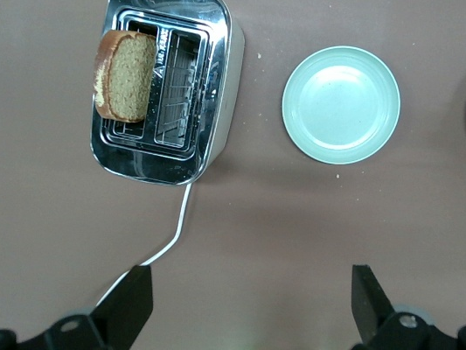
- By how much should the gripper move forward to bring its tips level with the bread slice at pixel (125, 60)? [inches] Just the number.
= 8.9
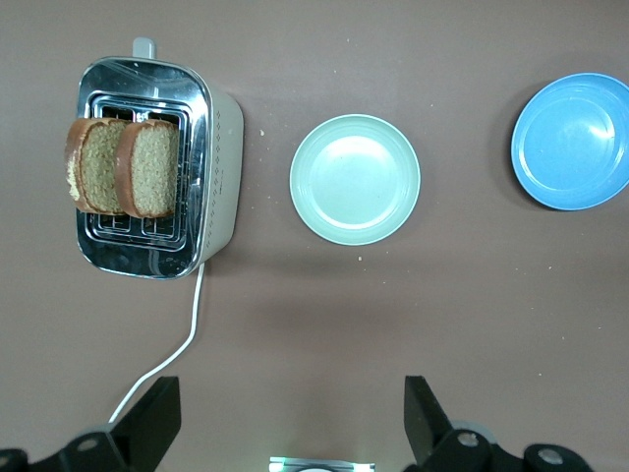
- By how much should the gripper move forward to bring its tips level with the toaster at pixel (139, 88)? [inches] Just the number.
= 10.5
